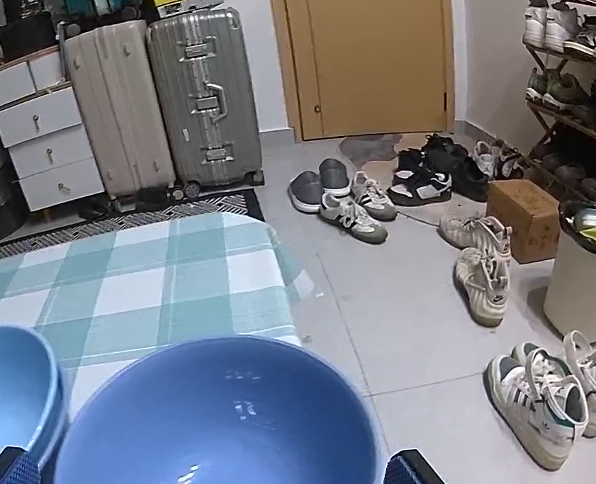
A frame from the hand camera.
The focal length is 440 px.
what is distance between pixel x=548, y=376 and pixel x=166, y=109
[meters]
Approximately 1.44 m
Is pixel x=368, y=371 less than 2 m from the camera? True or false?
True
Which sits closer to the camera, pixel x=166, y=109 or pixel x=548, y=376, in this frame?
Pixel x=548, y=376
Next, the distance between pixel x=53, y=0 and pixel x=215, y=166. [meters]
Approximately 0.97 m
